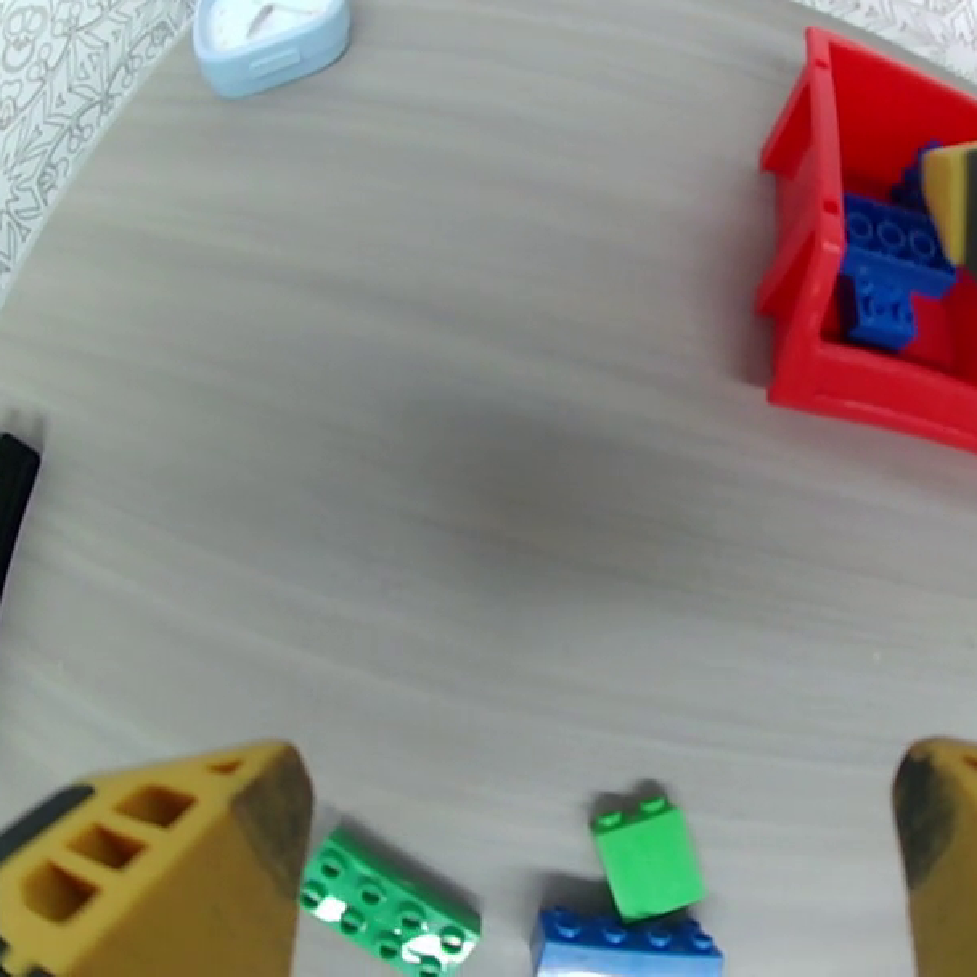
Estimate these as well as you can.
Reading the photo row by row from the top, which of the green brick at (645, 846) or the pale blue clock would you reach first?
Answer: the pale blue clock
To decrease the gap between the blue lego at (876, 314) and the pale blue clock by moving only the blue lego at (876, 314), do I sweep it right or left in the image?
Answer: left
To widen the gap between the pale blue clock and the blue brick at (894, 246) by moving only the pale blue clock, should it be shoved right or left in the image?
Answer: left
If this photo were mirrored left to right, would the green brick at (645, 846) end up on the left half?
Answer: yes
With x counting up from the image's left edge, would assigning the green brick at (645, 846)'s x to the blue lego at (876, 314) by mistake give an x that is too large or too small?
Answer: too small
